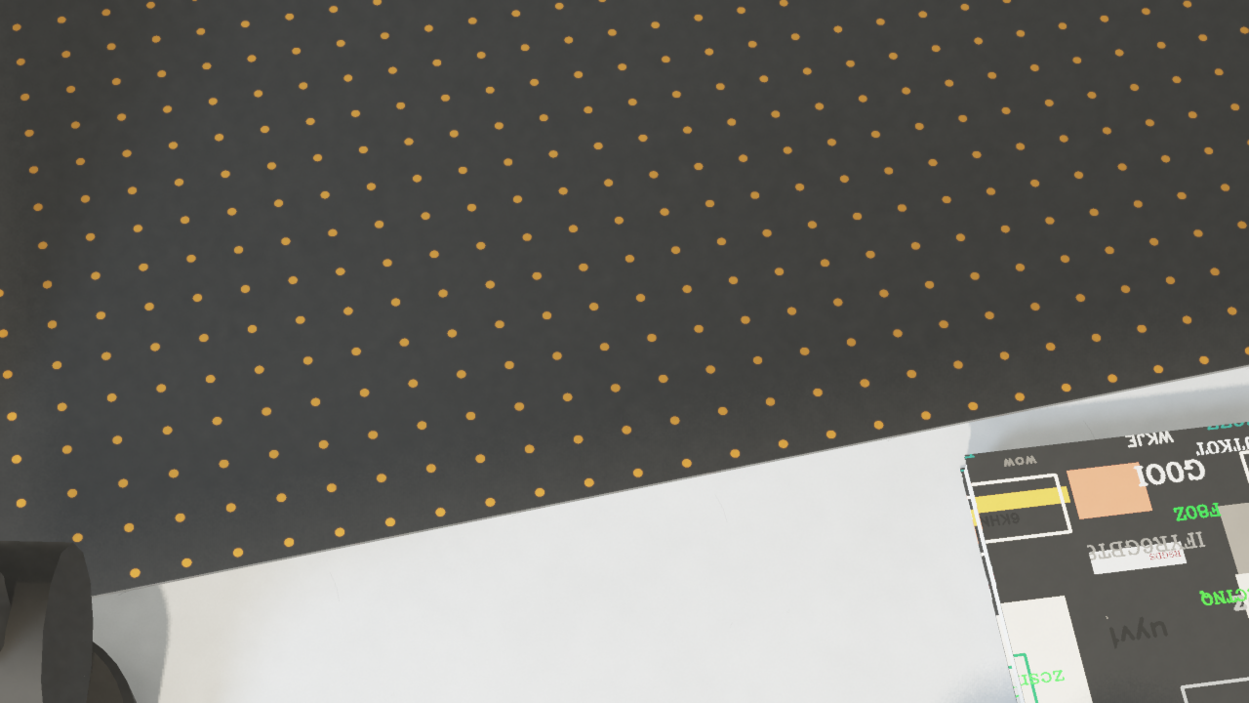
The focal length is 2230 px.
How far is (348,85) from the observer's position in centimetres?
217.4

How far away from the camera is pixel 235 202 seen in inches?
82.73

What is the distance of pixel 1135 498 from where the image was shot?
1016mm

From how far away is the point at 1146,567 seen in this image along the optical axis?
3.276ft

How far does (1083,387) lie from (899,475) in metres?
1.018

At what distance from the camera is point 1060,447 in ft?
3.377

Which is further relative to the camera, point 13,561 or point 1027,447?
point 1027,447

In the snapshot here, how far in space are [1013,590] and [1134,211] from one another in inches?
46.75

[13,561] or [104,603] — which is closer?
[13,561]

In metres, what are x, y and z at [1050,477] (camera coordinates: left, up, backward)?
(-0.195, -0.058, -1.021)

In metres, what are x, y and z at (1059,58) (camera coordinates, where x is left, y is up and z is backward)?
(-0.430, 0.290, -2.206)

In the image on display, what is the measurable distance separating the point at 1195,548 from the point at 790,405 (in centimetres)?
100.1

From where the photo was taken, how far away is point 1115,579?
99.5 centimetres

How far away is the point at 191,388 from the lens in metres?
1.997

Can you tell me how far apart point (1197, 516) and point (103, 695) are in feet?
1.605

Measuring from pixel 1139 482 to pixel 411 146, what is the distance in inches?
48.33

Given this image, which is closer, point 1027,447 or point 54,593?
point 54,593

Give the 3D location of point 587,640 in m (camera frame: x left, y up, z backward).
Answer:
(0.016, -0.128, -0.991)

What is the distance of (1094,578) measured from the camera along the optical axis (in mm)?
995

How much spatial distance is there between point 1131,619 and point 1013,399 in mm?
1030

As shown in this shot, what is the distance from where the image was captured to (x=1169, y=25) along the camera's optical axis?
7.314 feet
